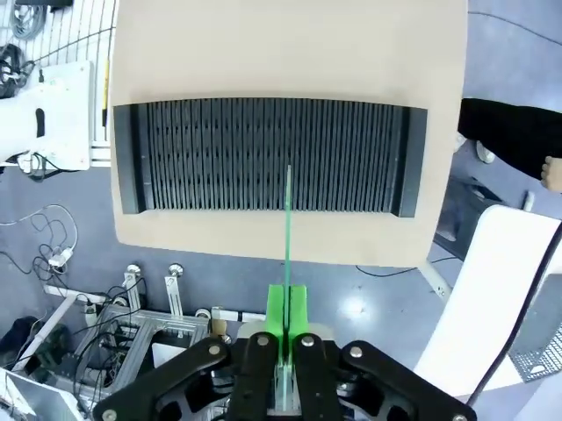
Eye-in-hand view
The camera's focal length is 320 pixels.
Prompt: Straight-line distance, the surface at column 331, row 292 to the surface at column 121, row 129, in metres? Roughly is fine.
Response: Just about 1.43 metres.

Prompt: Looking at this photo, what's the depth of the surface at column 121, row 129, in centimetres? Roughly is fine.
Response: Depth: 43 centimetres.

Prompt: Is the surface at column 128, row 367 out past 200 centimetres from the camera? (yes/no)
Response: no

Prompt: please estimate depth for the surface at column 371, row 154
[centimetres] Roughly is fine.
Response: The depth is 48 centimetres.

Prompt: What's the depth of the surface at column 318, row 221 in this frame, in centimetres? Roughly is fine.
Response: Depth: 54 centimetres.

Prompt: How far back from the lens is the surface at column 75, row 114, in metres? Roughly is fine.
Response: Its depth is about 0.55 metres.

